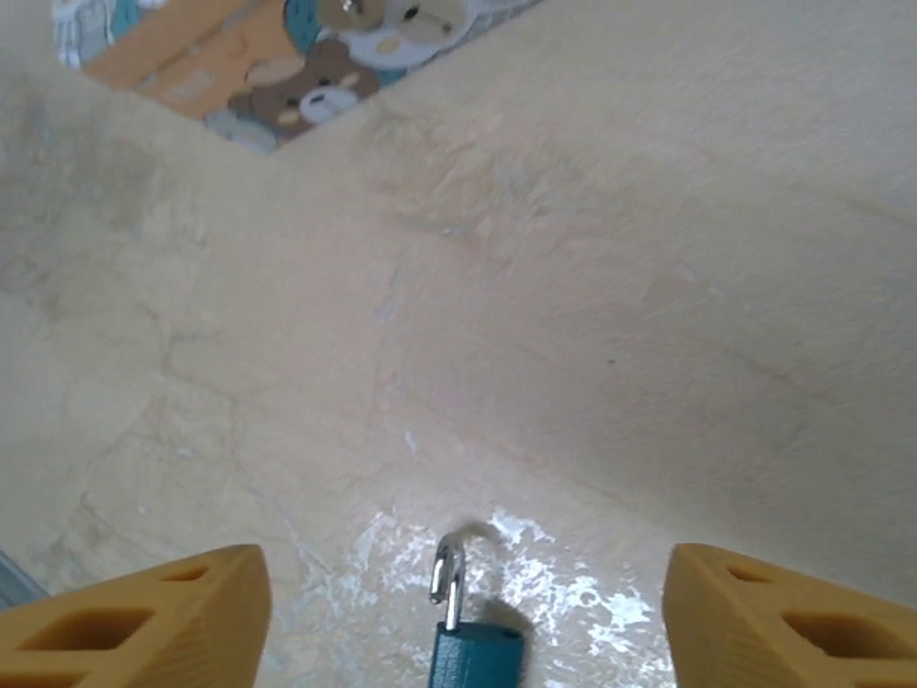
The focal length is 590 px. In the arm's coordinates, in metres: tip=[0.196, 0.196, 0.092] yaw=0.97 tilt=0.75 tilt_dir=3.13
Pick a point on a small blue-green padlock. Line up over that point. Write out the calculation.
Small blue-green padlock: pixel (477, 657)
Going straight down, the gripper lands at: (604, 524)
Error right in the picture ~ -0.032 m
Error up in the picture ~ -0.035 m
Picture right, in the arm's axes = (cos(yaw), sin(yaw)) = (cos(0.97), sin(0.97)) = (0.565, 0.825)
Picture up, in the arm's axes = (-sin(yaw), cos(yaw)) = (-0.825, 0.565)
Move = error right * picture right + error up * picture up = -0.032 * (0.565, 0.825) + (-0.035) * (-0.825, 0.565) = (0.011, -0.046) m
New position = tip + move = (0.196, 0.196) + (0.011, -0.046) = (0.207, 0.150) m
Distance to move = sqrt(0.011**2 + (-0.046)**2) = 0.047 m
Lined up already (within 0.02 m)? 0.047 >= 0.02, so no
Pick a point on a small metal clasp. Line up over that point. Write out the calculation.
Small metal clasp: pixel (447, 587)
Going straight down, the gripper lands at: (604, 524)
Error right in the picture ~ -0.048 m
Error up in the picture ~ -0.021 m
Picture right, in the arm's axes = (cos(yaw), sin(yaw)) = (cos(0.97), sin(0.97)) = (0.565, 0.825)
Picture up, in the arm's axes = (-sin(yaw), cos(yaw)) = (-0.825, 0.565)
Move = error right * picture right + error up * picture up = -0.048 * (0.565, 0.825) + (-0.021) * (-0.825, 0.565) = (-0.010, -0.051) m
New position = tip + move = (0.196, 0.196) + (-0.010, -0.051) = (0.186, 0.145) m
Distance to move = sqrt((-0.010)**2 + (-0.051)**2) = 0.052 m
Lined up already (within 0.02 m)? 0.052 >= 0.02, so no
